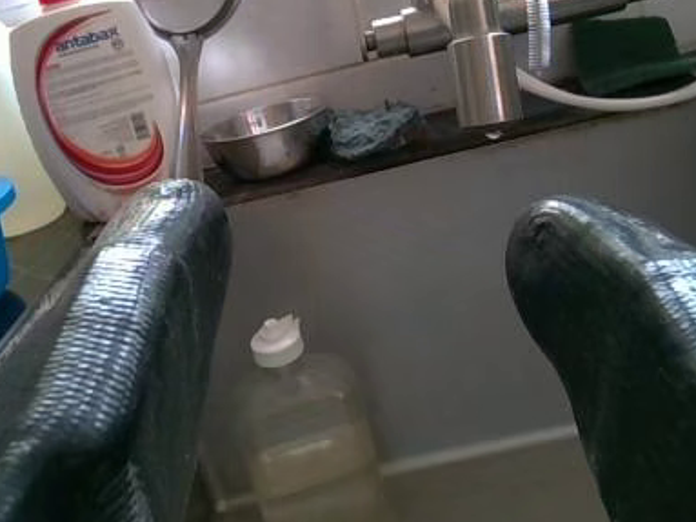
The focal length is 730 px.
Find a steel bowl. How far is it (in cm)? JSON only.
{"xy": [262, 142], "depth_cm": 44.9}
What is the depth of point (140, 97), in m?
0.45
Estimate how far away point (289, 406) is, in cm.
43.1
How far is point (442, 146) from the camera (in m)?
0.45
